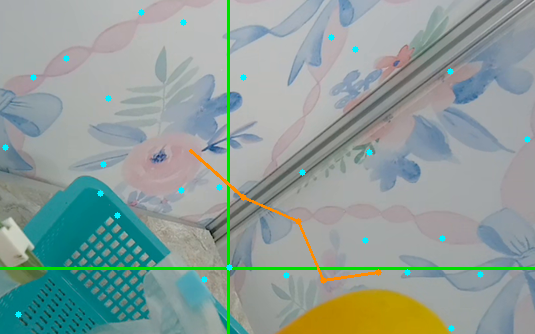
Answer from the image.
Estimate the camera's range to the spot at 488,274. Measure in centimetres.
It's 68.1 centimetres away.
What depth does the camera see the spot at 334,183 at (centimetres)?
I'd estimate 80.3 centimetres.
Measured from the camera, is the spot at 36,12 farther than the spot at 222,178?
no
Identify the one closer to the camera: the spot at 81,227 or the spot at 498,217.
The spot at 81,227 is nearer.
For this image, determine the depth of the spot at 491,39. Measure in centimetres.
The camera is 75.4 centimetres from the spot at 491,39.
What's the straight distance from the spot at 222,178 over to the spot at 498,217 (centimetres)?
Around 37.9 centimetres.
